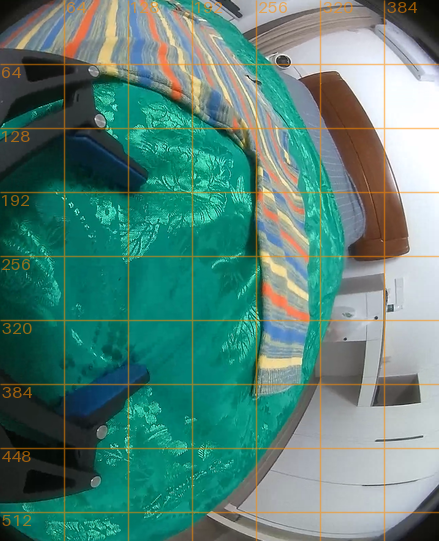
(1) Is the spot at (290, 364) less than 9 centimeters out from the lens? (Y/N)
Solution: N
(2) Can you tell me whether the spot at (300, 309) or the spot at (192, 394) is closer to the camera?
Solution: spot at (192, 394)
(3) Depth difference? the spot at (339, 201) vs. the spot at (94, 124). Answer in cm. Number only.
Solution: 106.5
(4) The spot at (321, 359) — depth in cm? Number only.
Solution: 202.0
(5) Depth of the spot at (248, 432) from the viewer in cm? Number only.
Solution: 12.4
